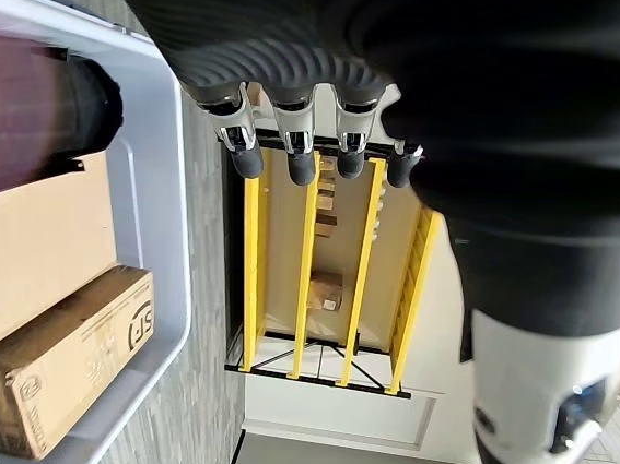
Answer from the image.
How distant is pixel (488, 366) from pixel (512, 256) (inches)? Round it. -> 1 inch
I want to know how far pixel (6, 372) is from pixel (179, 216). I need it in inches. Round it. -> 11 inches
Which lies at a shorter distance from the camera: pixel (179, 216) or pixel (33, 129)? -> pixel (33, 129)
